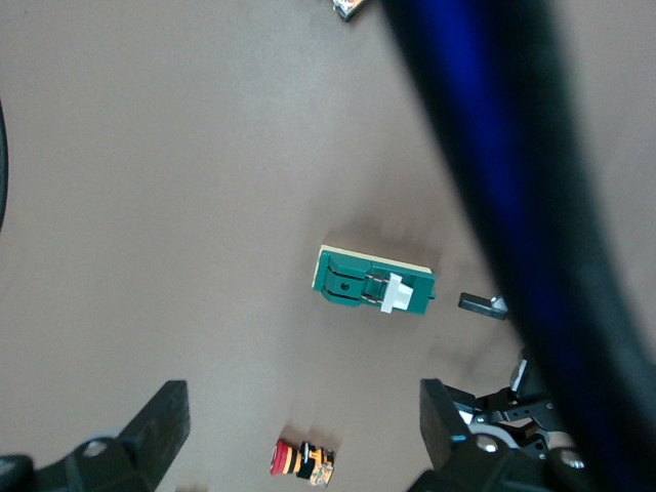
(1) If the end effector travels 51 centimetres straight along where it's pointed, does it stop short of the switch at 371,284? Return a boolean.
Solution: false
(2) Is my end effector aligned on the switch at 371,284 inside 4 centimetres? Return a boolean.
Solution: false
